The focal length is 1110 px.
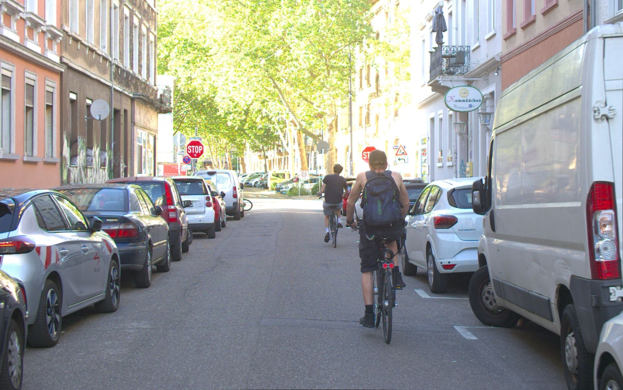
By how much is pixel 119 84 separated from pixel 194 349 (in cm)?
2860

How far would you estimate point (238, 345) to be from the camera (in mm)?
9958

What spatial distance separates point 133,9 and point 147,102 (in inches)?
170

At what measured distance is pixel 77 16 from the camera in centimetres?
3071

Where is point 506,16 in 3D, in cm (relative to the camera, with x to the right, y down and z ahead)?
(544, -475, 3059)

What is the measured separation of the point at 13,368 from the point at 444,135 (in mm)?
39320

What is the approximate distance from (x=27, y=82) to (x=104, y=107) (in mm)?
8267

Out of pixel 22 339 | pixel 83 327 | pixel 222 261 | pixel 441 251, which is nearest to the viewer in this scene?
pixel 22 339

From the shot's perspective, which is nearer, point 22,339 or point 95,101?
point 22,339

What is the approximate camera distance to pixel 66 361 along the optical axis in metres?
9.38

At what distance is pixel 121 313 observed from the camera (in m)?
12.5

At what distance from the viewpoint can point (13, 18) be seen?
78.4 ft

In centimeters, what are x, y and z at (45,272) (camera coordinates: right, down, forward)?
(-231, 71, 976)

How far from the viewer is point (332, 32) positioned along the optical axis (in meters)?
72.6

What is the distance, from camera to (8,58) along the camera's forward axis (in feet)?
77.5

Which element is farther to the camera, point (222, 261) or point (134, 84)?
point (134, 84)

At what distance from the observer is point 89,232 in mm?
11618

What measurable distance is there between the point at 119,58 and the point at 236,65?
129ft

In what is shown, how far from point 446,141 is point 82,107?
53.4 feet

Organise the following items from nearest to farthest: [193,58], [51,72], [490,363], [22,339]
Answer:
[22,339] → [490,363] → [51,72] → [193,58]

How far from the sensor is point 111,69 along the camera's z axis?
36304 millimetres

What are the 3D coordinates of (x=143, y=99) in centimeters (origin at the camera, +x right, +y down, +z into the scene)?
(-645, -352, 4327)

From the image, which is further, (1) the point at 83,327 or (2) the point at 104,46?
(2) the point at 104,46
